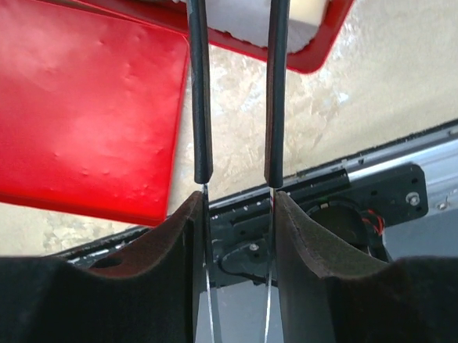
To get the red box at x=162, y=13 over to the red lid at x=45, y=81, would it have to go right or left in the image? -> left
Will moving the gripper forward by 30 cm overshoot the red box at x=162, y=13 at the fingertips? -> yes
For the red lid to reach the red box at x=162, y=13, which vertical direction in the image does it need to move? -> up
